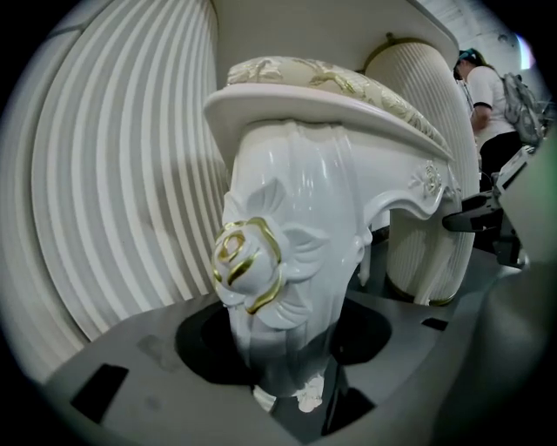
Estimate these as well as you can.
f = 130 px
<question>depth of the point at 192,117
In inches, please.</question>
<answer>Looks like 14 inches.</answer>
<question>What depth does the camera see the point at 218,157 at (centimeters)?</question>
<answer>I'd say 42 centimeters.</answer>
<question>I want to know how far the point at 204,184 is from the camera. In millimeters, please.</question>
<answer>Roughly 407 millimeters from the viewpoint.</answer>
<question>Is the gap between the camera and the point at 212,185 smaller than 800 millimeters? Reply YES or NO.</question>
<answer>YES</answer>
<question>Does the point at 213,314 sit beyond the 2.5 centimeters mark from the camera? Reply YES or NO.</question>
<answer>YES</answer>
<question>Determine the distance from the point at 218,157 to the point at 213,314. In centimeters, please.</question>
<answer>Looks like 50 centimeters.</answer>
